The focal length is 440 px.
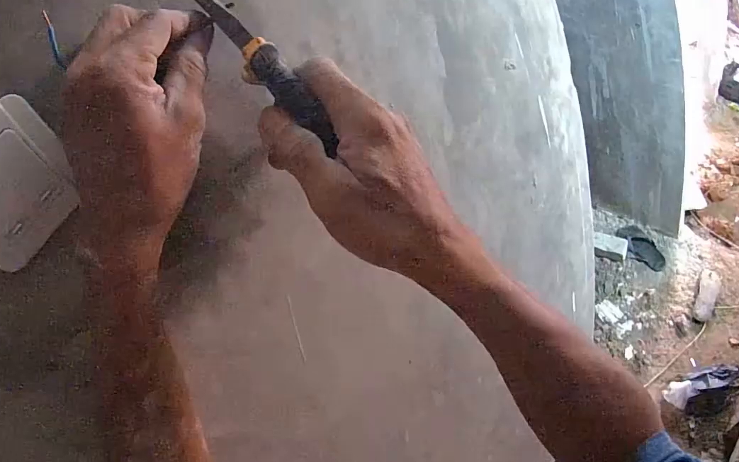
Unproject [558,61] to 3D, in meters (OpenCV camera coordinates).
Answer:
(0.250, -0.224, 0.502)

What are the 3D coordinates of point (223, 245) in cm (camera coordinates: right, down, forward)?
(-9.8, 0.9, 28.2)

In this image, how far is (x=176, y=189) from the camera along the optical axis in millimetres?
192

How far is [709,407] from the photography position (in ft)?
3.650

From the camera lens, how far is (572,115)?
1.850 feet

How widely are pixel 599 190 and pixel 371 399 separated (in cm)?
188.2

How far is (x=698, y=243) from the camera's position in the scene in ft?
5.174

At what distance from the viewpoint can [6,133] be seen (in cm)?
16.3

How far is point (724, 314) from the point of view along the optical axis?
1332 mm

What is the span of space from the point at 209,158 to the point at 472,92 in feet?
0.876

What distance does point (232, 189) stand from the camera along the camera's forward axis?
0.915 ft

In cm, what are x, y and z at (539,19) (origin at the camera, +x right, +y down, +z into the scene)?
(21.2, -25.9, 45.8)

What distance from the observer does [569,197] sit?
0.613 m

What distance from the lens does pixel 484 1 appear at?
0.390 meters
